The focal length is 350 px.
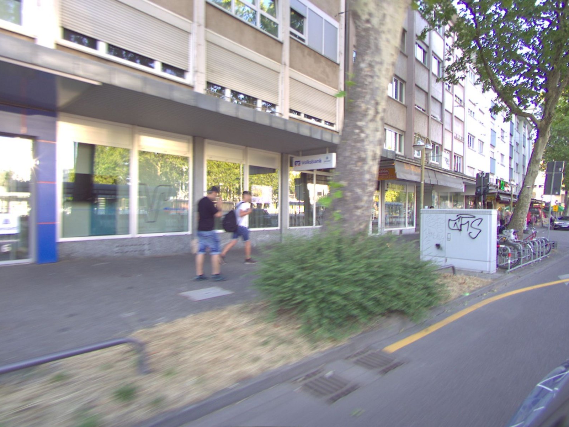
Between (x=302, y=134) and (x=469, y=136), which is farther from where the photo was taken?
(x=469, y=136)

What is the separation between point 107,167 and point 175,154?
6.11 ft

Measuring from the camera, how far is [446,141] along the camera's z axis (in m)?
26.2

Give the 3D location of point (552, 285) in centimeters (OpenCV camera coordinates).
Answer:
(561, 145, 778)

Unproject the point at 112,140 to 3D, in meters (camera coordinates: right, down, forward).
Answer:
(-3.93, -1.60, 7.80)

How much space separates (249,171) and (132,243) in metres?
4.77

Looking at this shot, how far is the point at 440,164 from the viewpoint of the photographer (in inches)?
787

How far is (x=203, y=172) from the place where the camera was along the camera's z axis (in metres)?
9.77

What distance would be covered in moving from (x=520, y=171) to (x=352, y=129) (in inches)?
2268

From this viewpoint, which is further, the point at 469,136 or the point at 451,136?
the point at 469,136

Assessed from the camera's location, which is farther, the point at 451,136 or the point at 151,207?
the point at 451,136

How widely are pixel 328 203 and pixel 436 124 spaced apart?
2183 centimetres

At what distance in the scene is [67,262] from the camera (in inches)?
269

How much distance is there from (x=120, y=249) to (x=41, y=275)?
2244 millimetres

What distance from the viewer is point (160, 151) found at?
343 inches

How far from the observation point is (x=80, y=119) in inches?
285

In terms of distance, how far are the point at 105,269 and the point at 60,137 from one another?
282 cm

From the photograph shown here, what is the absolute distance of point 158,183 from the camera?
905 centimetres

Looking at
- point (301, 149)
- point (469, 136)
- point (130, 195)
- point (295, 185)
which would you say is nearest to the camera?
point (130, 195)

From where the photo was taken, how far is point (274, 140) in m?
10.3

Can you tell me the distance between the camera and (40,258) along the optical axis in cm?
657

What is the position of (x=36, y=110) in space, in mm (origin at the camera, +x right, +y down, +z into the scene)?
(-4742, -1895, 6464)

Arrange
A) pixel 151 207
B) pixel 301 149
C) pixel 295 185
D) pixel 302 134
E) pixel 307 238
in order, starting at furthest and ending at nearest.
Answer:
pixel 295 185 > pixel 301 149 > pixel 302 134 > pixel 151 207 > pixel 307 238
